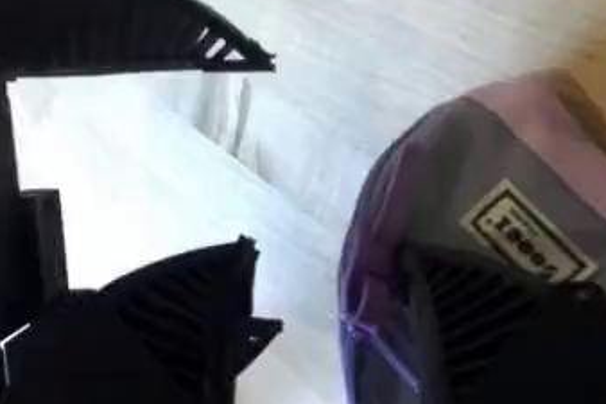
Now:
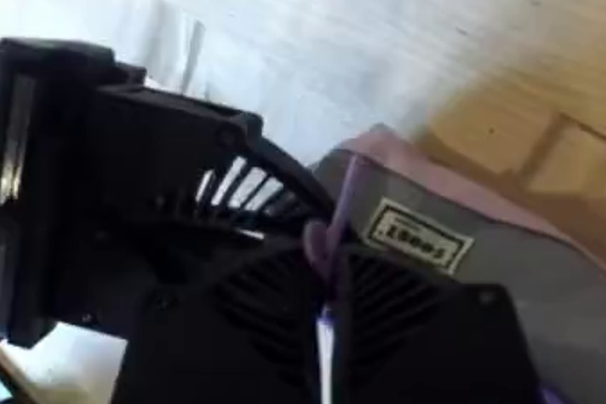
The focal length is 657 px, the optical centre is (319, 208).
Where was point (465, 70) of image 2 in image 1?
hidden
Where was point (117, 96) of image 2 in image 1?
moved
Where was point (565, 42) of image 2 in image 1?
out of view
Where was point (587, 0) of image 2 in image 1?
out of view
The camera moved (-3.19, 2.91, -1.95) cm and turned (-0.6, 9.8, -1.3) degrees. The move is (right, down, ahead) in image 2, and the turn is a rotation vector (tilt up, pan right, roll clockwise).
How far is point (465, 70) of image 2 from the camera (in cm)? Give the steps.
In image 1: hidden, so can't triangulate
Depth ≈ 29.1 cm
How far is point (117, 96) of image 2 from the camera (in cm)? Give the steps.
In image 1: it moved, so can't triangulate
Depth ≈ 20.9 cm
